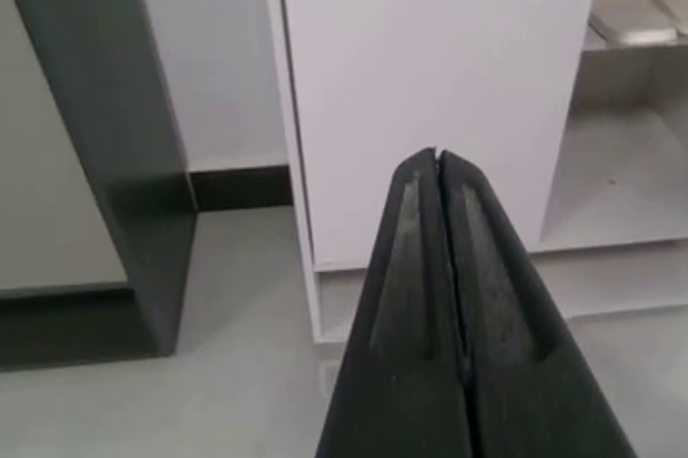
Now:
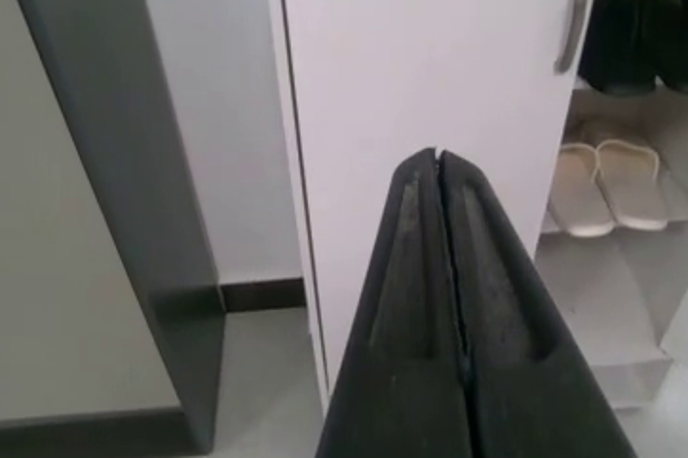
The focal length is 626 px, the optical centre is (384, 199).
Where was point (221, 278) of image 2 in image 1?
[191, 165]
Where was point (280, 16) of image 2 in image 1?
out of view
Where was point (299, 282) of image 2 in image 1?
[285, 173]
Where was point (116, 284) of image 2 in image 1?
[26, 66]
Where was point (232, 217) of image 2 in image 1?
[203, 80]
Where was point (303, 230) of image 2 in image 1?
out of view
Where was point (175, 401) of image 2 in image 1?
[122, 271]
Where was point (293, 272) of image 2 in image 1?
[279, 160]
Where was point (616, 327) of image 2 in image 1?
[668, 200]
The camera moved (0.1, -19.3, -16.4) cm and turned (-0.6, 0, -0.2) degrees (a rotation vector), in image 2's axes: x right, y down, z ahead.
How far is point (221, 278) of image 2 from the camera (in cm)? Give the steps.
Match in image 1: (191, 165)
Lens distortion: small
With the camera's turn undone = (191, 165) rotated by (0.6, 0, 0.2) degrees = (191, 158)
Shift in y = 158 − 278 = -120 px
Pixels from centre = 158 − 199 = -41 px
Depth = (focal length × move down − pixels from centre × move ahead) / shift = (626 × (-19.3) − (-41) × (-16.4)) / (-120) = (-12081.8 − 672.4) / (-120) = -12754.2 / (-120) = 106.3 cm
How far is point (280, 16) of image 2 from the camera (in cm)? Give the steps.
Match in image 1: out of view, so can't triangulate
Depth ≈ 45.6 cm
